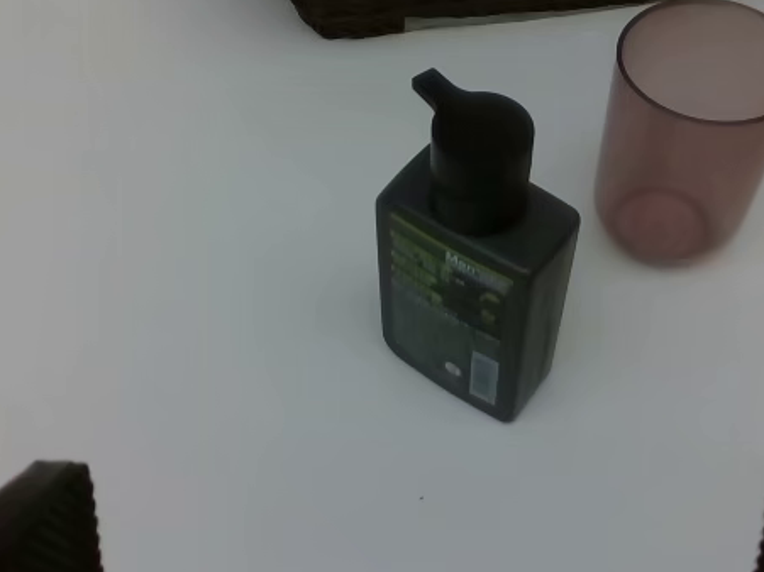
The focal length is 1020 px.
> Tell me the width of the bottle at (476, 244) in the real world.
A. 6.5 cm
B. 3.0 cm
A
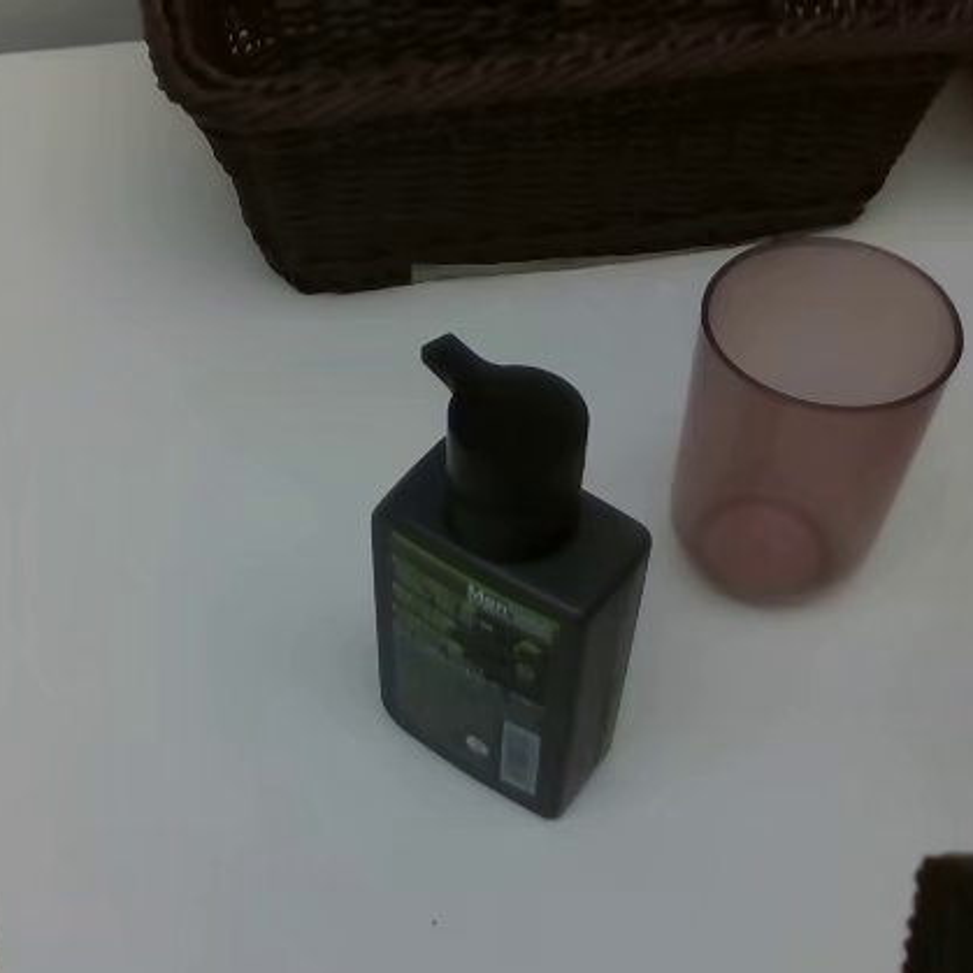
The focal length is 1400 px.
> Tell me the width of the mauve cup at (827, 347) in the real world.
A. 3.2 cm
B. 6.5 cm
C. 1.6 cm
B
